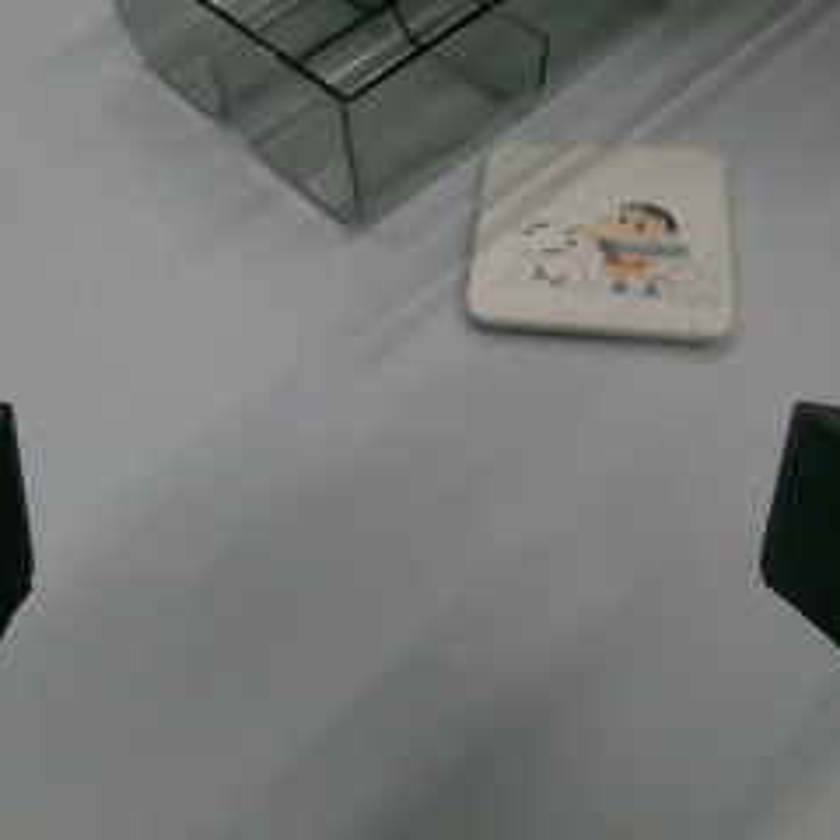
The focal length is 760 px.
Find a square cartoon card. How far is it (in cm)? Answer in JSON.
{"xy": [603, 225], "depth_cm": 18.0}
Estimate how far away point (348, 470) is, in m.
0.165
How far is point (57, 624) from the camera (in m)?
0.158
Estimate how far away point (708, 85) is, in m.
0.205
